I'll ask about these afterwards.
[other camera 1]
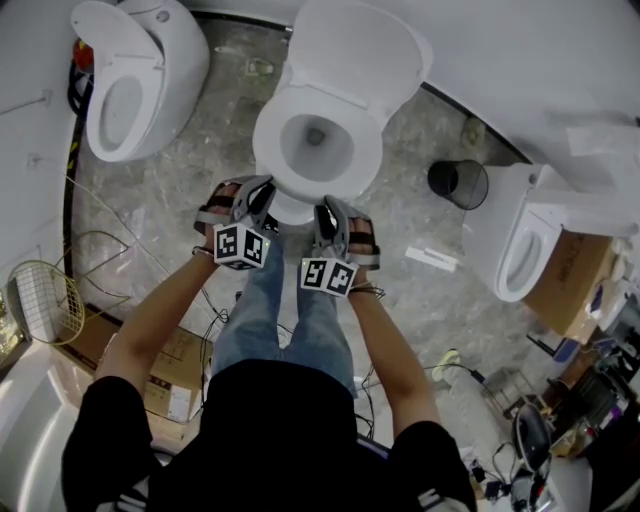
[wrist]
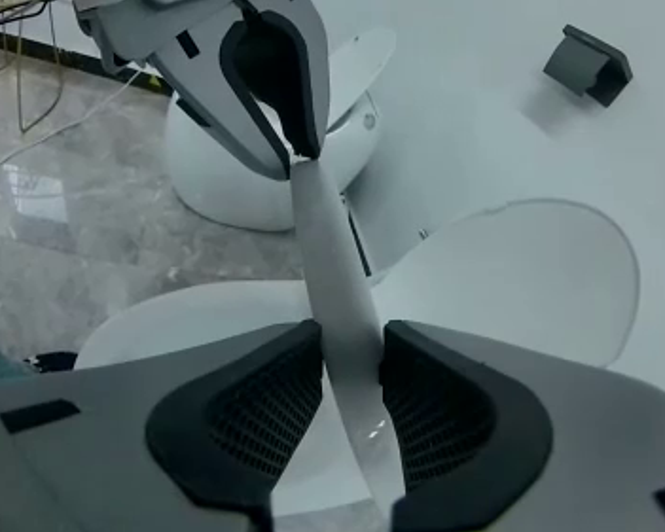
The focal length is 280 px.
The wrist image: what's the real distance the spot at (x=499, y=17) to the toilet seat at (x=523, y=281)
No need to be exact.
86 cm

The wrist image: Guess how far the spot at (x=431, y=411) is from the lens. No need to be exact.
8 cm

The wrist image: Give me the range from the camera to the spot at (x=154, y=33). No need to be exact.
8 cm

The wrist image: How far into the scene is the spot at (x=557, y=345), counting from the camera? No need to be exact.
33 cm

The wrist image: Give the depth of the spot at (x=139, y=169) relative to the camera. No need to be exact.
92 cm

